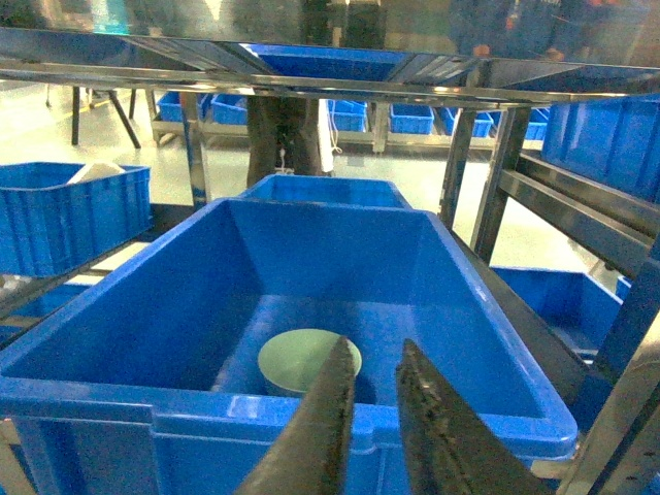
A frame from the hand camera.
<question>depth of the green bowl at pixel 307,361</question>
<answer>53.7 cm</answer>
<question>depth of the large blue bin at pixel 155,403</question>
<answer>22.4 cm</answer>
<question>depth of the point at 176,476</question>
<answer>25.0 cm</answer>
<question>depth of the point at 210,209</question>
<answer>62.3 cm</answer>
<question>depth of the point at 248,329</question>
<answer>63.6 cm</answer>
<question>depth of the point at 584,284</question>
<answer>124.0 cm</answer>
